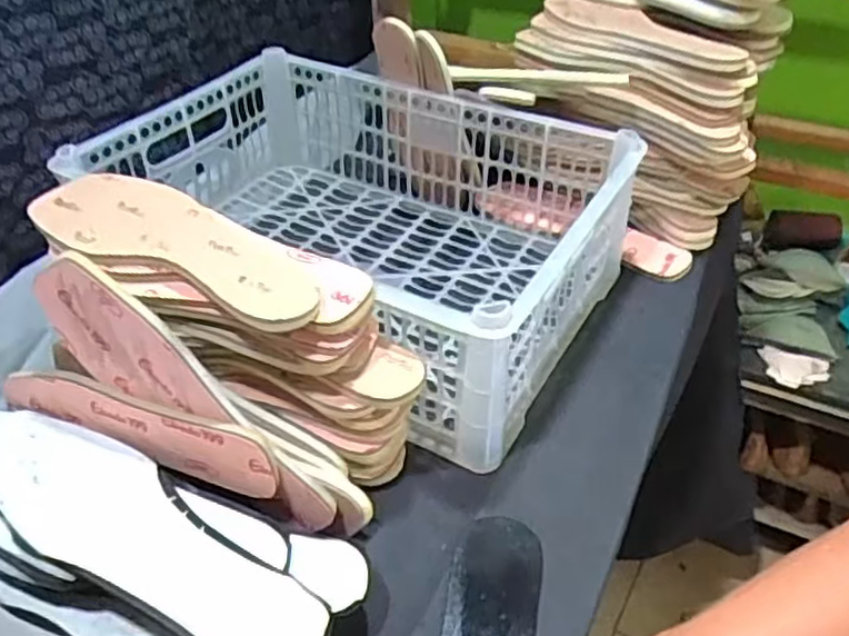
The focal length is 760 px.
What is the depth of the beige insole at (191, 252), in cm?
51.8
